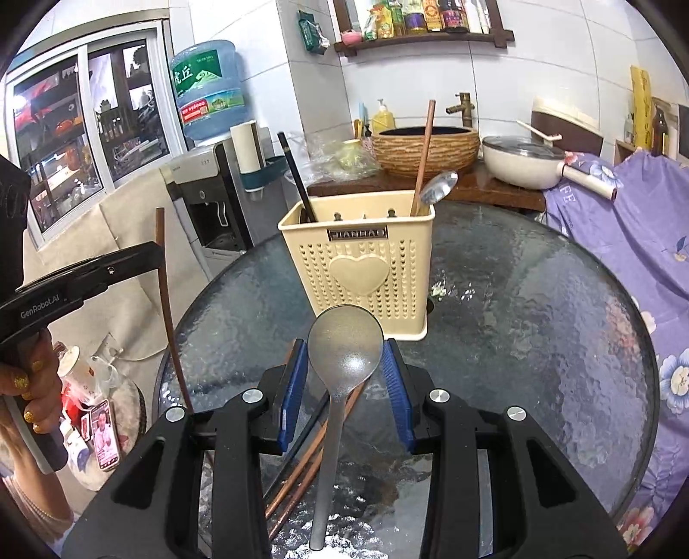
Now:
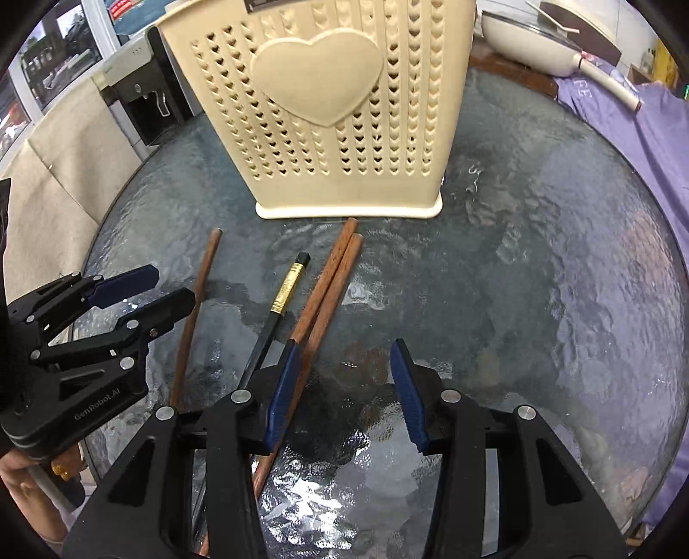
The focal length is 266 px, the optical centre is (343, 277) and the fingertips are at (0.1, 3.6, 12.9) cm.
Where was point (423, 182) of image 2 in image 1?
[413, 321]
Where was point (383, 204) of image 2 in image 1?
[392, 332]
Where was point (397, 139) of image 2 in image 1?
[397, 301]
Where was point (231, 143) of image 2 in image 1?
[313, 296]
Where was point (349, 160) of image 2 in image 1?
[373, 311]
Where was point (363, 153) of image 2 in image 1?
[381, 308]
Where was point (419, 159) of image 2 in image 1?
[409, 310]
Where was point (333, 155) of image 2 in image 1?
[366, 308]
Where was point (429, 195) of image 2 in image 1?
[417, 328]
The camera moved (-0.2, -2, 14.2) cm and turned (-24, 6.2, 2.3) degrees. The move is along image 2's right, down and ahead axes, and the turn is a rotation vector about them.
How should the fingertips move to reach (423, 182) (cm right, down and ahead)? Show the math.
Match in image 1: (413, 321)
Lens distortion: small
Without the rotation = (413, 321) rotated by (24, -6.2, -2.3) degrees = (383, 206)
Shift in x = 383 − 423 = -40 px
Pixels from centre = 383 − 343 = 40 px
Depth = (focal length × move right − pixels from centre × move ahead) / shift = (266 × (-0.2) − 40 × 14.2) / (-40) = (-53.2 − 568) / (-40) = -621.2 / (-40) = 15.5 cm
Right of the camera ≈ 5.1 cm
Down from the camera ≈ -6.0 cm
From the fingertips = (right, down, depth) − fingertips = (5.1, -6.0, 15.5) − (0.1, 3.6, 12.9) = (5.0, -9.6, 2.6) cm
Between the fingers? no
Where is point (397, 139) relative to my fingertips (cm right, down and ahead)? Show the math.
Match in image 1: (397, 301)
Lens distortion: too large to triangulate
Depth ≈ 12.2 cm
Right of the camera ≈ 2.8 cm
Down from the camera ≈ -7.1 cm
From the fingertips = (right, down, depth) − fingertips = (2.8, -7.1, 12.2) − (0.1, 3.6, 12.9) = (2.7, -10.7, -0.7) cm
Between the fingers? no
